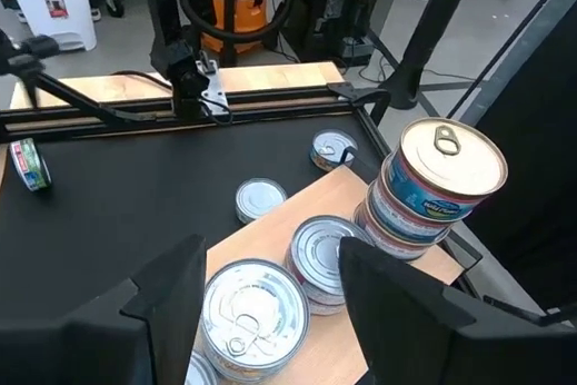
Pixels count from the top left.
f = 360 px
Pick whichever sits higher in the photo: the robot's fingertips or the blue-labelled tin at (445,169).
the blue-labelled tin at (445,169)
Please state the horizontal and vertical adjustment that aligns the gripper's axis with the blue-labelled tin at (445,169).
right by 15.4 cm, then down by 3.4 cm
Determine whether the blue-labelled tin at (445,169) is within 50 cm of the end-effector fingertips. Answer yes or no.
yes
